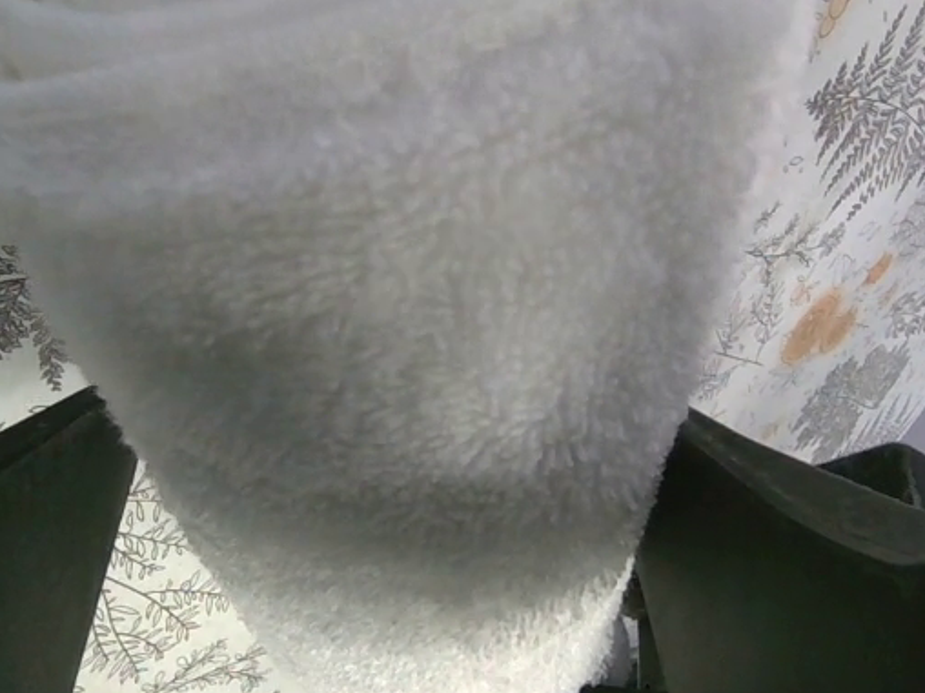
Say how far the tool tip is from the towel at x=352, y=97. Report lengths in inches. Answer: Distance is 3.2in.
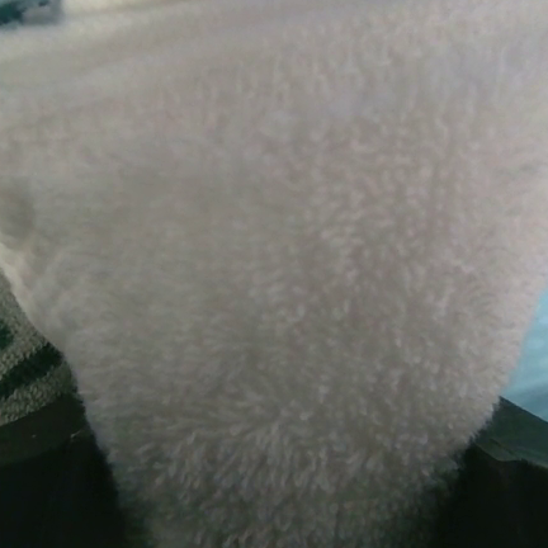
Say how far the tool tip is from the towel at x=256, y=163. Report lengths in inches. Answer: Distance is 3.2in.
